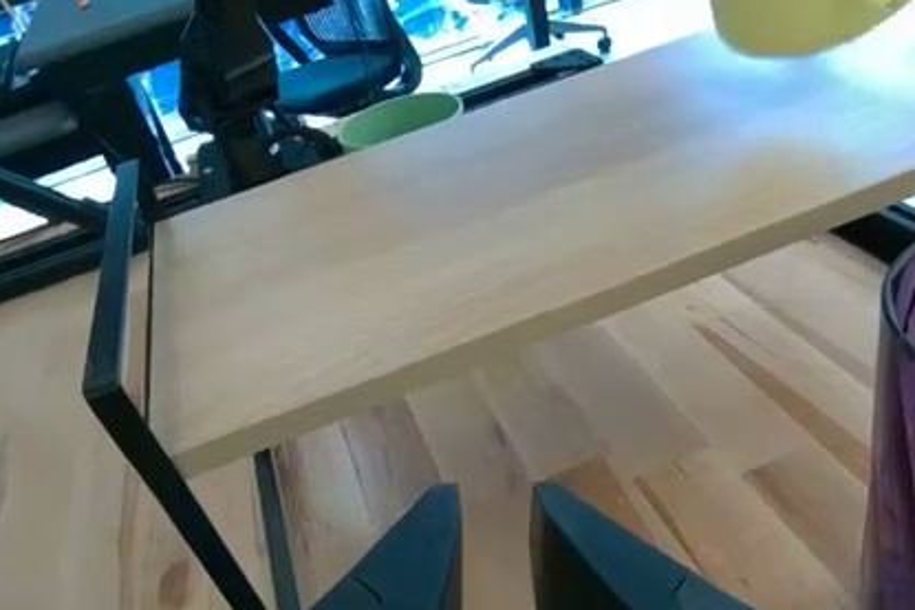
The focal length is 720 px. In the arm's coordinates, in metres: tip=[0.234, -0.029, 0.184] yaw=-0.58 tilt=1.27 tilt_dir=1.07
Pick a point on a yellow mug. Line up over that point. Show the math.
Yellow mug: at (786, 34)
Where the gripper would land: below the picture
Error right in the picture ≈ 0.127 m
Error up in the picture ≈ 0.231 m
Picture right, in the arm's axes = (cos(yaw), sin(yaw)) = (cos(-0.58), sin(-0.58)) = (0.836, -0.548)
Picture up, in the arm's axes = (-sin(yaw), cos(yaw)) = (0.548, 0.836)
Move = error right * picture right + error up * picture up = 0.127 * (0.836, -0.548) + 0.231 * (0.548, 0.836) = (0.233, 0.124) m
Target = tip + move = (0.234, -0.029) + (0.233, 0.124) = (0.467, 0.095) m
Distance to move = sqrt(0.233^2 + 0.124^2) = 0.264 m
Already lined up (within 0.02 m)? 0.264 >= 0.02, so no
